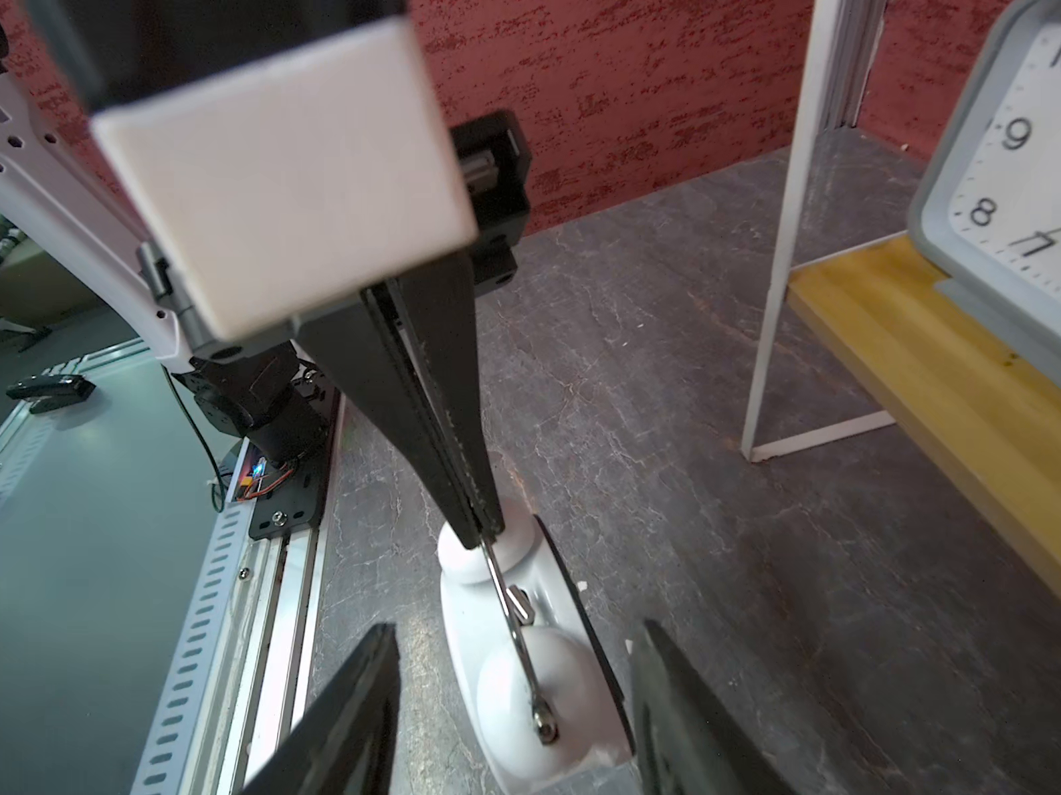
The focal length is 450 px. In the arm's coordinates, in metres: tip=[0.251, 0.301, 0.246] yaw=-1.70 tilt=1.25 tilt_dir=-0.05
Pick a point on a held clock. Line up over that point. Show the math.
Held clock: at (492, 647)
Going straight down, the gripper lands at: (544, 697)
Offset right in the picture: about -0.017 m
Offset up in the picture: about 0.015 m
Picture right, in the arm's axes = (cos(yaw), sin(yaw)) = (cos(-1.70), sin(-1.70)) = (-0.129, -0.992)
Picture up, in the arm's axes = (-sin(yaw), cos(yaw)) = (0.992, -0.129)
Move = offset right * picture right + offset up * picture up = -0.017 * (-0.129, -0.992) + 0.015 * (0.992, -0.129) = (0.017, 0.015) m
Target = tip + move = (0.251, 0.301) + (0.017, 0.015) = (0.268, 0.316) m
Distance to move = sqrt(0.017^2 + 0.015^2) = 0.023 m
Already lined up (within 0.02 m)? 0.023 >= 0.02, so no
